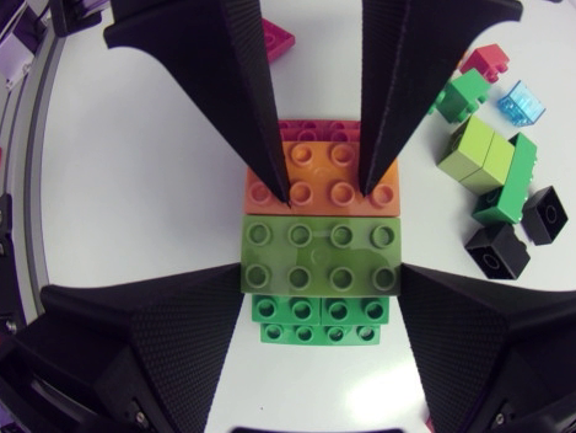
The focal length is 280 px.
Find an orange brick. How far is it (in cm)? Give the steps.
Pixel: (326, 194)
Edges: (322, 142), (322, 214)
Size in pixels = 214 - 142 = 72 px
Actual size ≈ 3.3 cm
Depth = focal length · actual size / size in pixels = 280 · 3.3 / 72 = 12.8 cm
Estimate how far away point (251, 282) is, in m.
0.111
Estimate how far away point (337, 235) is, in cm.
11.9
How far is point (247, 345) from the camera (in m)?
0.147
